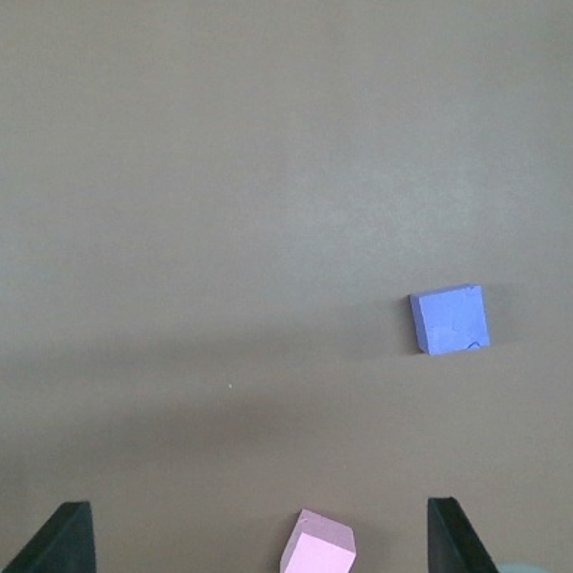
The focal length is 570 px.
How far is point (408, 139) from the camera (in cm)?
60.0
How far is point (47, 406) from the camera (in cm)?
62.4
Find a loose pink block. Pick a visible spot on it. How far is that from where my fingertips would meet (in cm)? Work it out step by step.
Where the fingertips would meet: pixel (262, 506), depth: about 16.4 cm
Loose pink block: pixel (317, 557), depth: about 56.3 cm
Forward = object depth - fingertip depth = 56.3 - 16.4 = 39.9 cm
Right of the fingertips: about 2.9 cm
Down from the fingertips: about 19.7 cm
Total distance = sqrt(forward^2 + right^2 + down^2) = sqrt(39.9^2 + 2.9^2 + 19.7^2) = 44.6 cm
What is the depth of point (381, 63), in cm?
59.6
